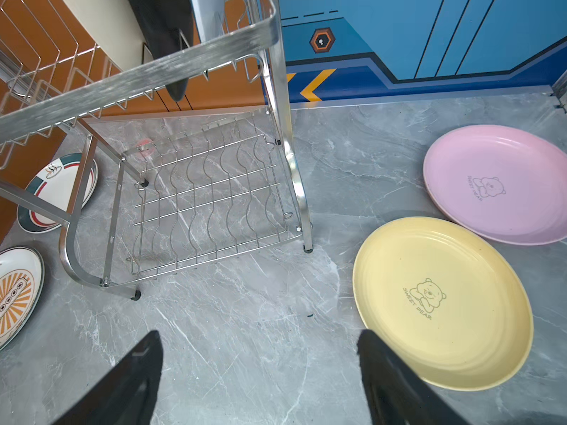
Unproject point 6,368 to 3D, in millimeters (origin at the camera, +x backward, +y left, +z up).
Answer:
(-369, 475, -252)

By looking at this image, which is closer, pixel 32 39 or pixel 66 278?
pixel 66 278

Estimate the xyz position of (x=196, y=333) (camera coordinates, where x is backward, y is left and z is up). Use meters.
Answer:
(-0.365, 0.137, -0.177)

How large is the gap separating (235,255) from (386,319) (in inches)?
9.48

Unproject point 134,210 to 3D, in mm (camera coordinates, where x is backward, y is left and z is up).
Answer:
(-477, 318, 4)

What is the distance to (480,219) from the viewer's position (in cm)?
39.4

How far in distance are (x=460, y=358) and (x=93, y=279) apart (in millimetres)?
491

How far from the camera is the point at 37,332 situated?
38.9cm

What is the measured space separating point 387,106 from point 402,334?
39.9 centimetres

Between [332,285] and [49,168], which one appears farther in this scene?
[49,168]

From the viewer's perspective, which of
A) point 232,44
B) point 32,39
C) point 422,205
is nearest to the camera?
point 232,44

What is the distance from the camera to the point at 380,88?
53.8 cm

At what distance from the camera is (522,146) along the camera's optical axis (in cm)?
41.9

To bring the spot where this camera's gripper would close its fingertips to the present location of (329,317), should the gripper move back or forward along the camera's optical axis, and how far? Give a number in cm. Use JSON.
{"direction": "forward", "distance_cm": 26.4}

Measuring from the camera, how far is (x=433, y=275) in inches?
14.36

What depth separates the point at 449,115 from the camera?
48.3 cm

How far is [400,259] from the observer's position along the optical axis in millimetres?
377

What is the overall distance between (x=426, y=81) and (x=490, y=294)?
397 millimetres

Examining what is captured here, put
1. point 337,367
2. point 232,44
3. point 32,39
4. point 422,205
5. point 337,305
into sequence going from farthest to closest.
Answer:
point 32,39
point 422,205
point 337,305
point 337,367
point 232,44

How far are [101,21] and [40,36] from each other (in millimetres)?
624

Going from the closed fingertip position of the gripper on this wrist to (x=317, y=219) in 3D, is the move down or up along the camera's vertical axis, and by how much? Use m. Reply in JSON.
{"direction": "up", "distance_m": 0.038}

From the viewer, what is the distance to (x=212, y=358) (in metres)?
0.349

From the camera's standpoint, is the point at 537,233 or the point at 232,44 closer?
the point at 232,44

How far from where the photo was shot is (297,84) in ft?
1.775

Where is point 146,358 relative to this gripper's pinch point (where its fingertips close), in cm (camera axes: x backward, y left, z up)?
(1.7, 3.6, 0.1)

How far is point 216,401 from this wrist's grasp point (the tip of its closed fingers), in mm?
314

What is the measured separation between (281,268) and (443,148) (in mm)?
333
